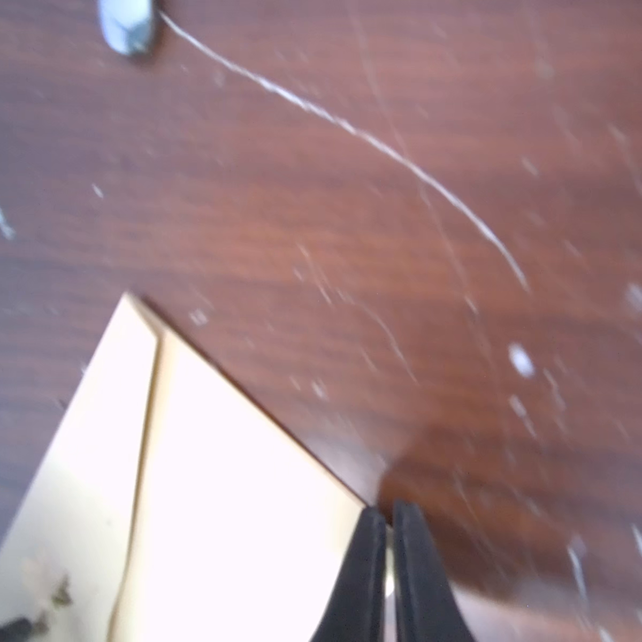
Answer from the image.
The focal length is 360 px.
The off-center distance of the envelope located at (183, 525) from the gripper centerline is 6 cm left.
